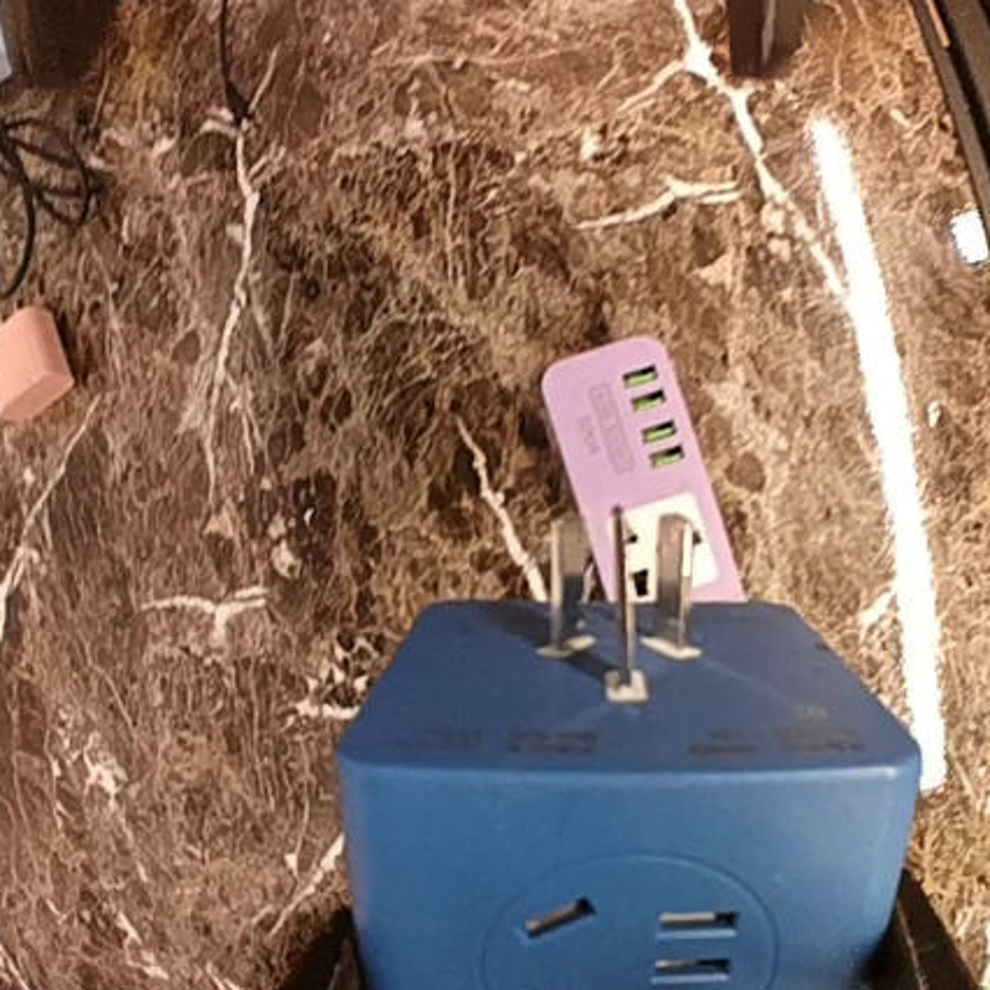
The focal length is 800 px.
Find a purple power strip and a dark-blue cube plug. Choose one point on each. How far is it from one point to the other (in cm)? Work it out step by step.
Purple power strip: pixel (617, 405), depth ≈ 29.1 cm
Dark-blue cube plug: pixel (600, 886), depth ≈ 7.2 cm
Gap across the image ≈ 8.2 cm
Depth gap = 29.1 - 7.2 = 21.9 cm
Distance = √(gap across the image² + depth gap²) = √(8.2² + 21.9²) = 23.4 cm
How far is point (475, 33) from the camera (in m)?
0.325
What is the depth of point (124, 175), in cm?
34.9
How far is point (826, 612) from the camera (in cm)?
31.3
